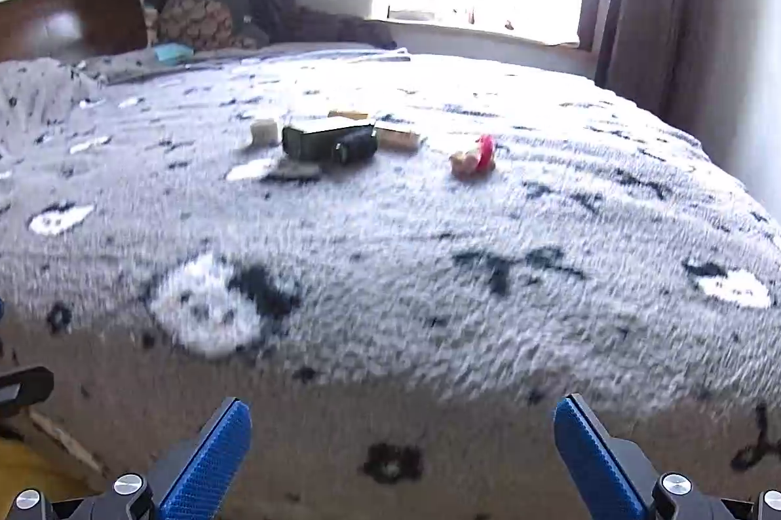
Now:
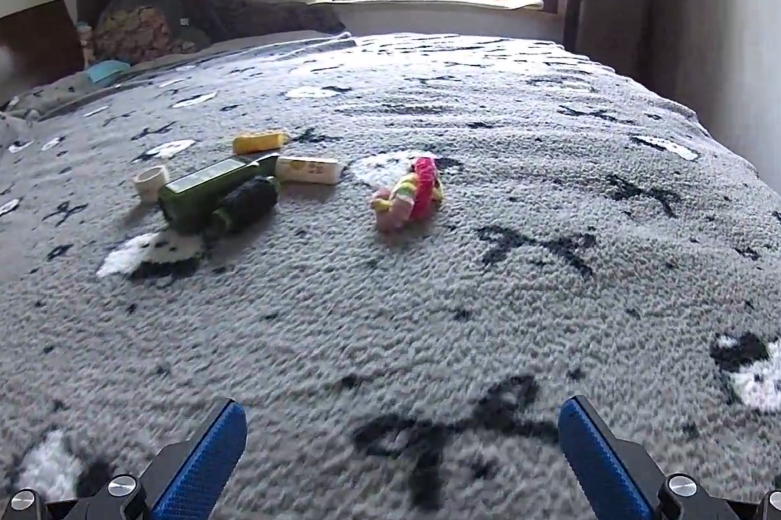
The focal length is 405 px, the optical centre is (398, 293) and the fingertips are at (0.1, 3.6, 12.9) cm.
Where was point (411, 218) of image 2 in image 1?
[476, 169]
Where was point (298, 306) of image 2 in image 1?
[405, 202]
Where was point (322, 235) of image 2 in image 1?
[413, 172]
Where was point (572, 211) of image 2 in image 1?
[587, 183]
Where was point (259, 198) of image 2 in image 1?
[368, 144]
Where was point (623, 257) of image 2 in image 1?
[621, 209]
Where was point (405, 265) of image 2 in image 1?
[474, 192]
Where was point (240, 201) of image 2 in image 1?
[354, 142]
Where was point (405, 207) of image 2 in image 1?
[474, 161]
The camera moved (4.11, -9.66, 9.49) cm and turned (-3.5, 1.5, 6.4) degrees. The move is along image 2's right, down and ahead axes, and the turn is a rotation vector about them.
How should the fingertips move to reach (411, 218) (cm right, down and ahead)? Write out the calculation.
In image 1: (476, 169)
Lens distortion: too large to triangulate
Depth by eye: about 26.7 cm
Right of the camera = (x - centre x) * depth / focal length = (411 - 398) * 26.7 / 405 = 0.9 cm
Down from the camera = (y - centre y) * depth / focal length = (218 - 293) * 26.7 / 405 = -4.9 cm
From the fingertips = (right, down, depth) - fingertips = (0.9, -4.9, 26.7) - (0.1, 3.6, 12.9) = (0.8, -8.5, 13.8) cm
Would closing now pinch that exact spot? no
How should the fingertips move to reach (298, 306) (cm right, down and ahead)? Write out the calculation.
In image 1: (405, 202)
Lens distortion: small
With the camera's turn undone = (405, 202) rotated by (3.5, -1.5, -6.4) degrees = (383, 176)
Disparity in y = 176 - 306 = -130 px
Pixels from centre = 176 - 293 = -117 px
Depth = (focal length * move down - pixels from centre * move ahead) / disparity = (405 * (-9.66) - (-117) * 9.49) / (-130) = (-3912.3 - (-1110.33)) / (-130) = -2801.97 / (-130) = 21.6 cm
Right of the camera = (x - centre x) * depth / focal length = (298 - 398) * 21.6 / 405 = -5.3 cm
Down from the camera = (y - centre y) * depth / focal length = (306 - 293) * 21.6 / 405 = 0.7 cm
From the fingertips = (right, down, depth) - fingertips = (-5.3, 0.7, 21.6) - (0.1, 3.6, 12.9) = (-5.4, -2.9, 8.7) cm
Would closing now pinch that exact spot? no
